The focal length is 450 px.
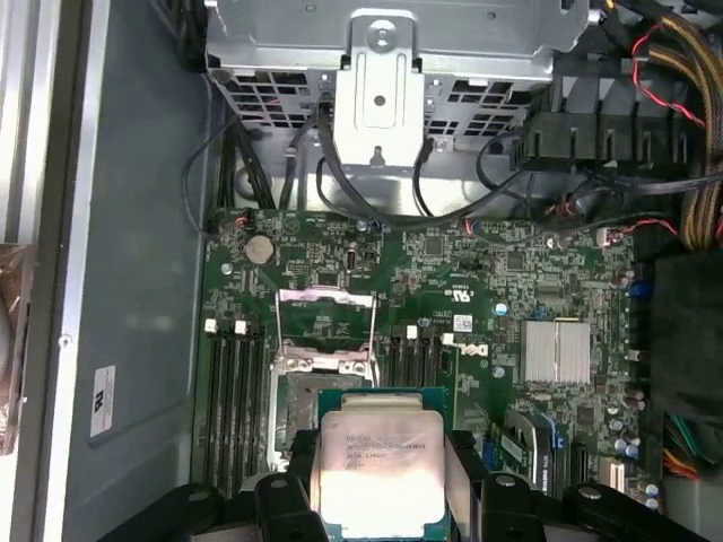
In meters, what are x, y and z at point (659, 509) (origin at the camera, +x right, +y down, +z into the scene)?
(0.207, 0.161, 0.305)

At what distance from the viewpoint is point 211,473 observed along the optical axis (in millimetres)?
308

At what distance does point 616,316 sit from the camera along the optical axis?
12.34 inches

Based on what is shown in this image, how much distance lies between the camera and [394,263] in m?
0.318

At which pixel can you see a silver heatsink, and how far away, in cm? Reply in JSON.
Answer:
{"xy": [555, 351], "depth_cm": 30.3}

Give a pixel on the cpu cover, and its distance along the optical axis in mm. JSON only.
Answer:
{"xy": [325, 328], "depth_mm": 315}

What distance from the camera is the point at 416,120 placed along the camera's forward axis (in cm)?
24.1

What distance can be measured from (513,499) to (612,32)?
242 mm

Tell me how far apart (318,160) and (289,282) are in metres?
0.095

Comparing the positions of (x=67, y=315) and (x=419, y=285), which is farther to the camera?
(x=419, y=285)

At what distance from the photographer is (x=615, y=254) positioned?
0.317 metres

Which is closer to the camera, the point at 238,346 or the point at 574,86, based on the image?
the point at 574,86

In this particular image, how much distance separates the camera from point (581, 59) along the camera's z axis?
24.2cm

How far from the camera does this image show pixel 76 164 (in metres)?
0.172

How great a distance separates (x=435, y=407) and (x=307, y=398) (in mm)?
165

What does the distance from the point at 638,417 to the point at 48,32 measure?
0.540 metres

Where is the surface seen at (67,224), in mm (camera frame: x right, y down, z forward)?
(-112, -20, 171)

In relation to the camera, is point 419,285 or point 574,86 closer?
point 574,86

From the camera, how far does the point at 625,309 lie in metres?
0.314
